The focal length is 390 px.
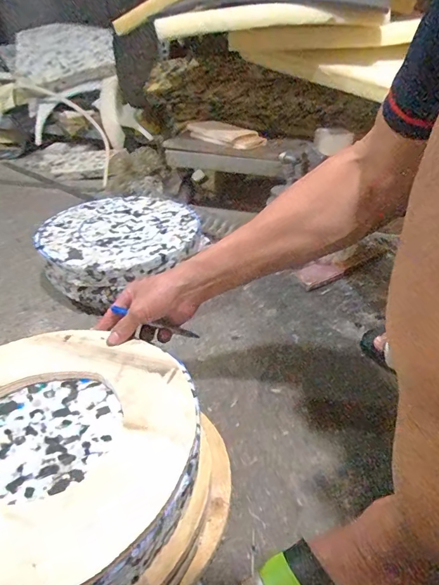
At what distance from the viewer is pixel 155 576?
32.3 centimetres

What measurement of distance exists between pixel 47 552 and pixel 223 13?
0.962 meters

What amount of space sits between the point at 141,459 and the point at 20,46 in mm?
1719

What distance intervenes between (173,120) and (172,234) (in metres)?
0.632

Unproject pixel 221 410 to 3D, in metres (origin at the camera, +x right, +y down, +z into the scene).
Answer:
(0.003, 0.168, 0.559)

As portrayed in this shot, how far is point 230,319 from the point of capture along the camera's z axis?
730 millimetres

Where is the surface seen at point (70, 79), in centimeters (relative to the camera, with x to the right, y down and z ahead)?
(-54.8, -78.5, 144.5)

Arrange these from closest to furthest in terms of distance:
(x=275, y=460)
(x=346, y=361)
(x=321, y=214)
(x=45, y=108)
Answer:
(x=321, y=214)
(x=275, y=460)
(x=346, y=361)
(x=45, y=108)

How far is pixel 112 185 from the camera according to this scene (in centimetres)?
130.7

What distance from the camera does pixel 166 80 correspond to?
1170 mm

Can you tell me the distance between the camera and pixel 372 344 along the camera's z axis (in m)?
0.634

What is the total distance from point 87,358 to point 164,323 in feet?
0.342

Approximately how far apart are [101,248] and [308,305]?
40.9 centimetres

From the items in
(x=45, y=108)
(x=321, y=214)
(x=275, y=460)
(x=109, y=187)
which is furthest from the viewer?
(x=45, y=108)

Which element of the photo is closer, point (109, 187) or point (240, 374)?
point (240, 374)

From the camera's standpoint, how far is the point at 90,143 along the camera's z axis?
150.1 cm

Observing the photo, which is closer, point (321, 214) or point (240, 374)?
point (321, 214)

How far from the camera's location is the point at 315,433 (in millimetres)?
532

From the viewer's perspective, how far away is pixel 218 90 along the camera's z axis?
1.128 meters

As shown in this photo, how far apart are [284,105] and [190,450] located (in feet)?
3.346

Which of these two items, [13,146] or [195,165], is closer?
[195,165]

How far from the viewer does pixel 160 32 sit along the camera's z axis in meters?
0.789

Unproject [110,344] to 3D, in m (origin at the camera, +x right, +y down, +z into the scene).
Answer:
(-0.134, 0.064, 0.482)
